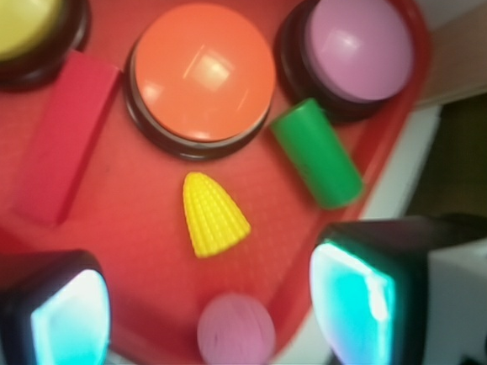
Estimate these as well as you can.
### Dragging a cursor across the photo from the right edge to the left edge, which would it pass first, the pink ball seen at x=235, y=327 or the red block seen at x=60, y=150?
the pink ball

### Suppose a caption reads 'the red block seen at x=60, y=150 appears on the right side of the yellow corn cob'. Is the caption correct?
no

### After rotating the image 180 degrees, would the orange button seen at x=203, y=61 be shown lower than the yellow corn cob?
yes

